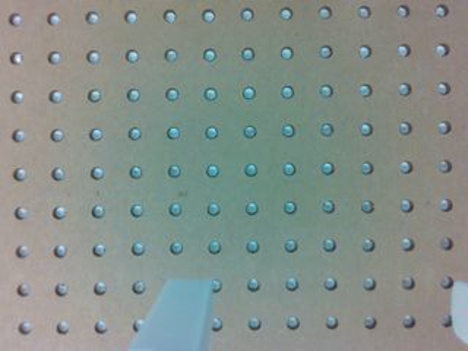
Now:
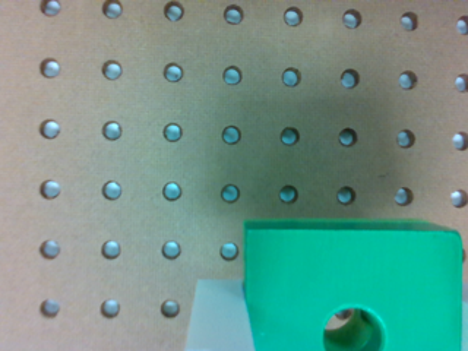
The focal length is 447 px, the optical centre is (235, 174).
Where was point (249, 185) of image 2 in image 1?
out of view
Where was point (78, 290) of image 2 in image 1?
out of view
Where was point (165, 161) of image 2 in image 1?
out of view
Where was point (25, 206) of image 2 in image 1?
out of view
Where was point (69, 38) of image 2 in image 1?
[421, 304]
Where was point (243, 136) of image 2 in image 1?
out of view
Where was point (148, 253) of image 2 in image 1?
out of view
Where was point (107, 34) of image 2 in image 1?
[445, 300]
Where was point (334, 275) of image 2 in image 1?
out of view
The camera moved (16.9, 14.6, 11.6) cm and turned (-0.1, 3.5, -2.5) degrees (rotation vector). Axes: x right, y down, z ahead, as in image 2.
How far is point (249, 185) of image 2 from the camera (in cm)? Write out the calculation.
In image 1: out of view, so can't triangulate
Depth by eye ≈ 19.4 cm
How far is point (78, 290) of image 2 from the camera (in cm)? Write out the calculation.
In image 1: out of view, so can't triangulate
Depth by eye ≈ 19.2 cm
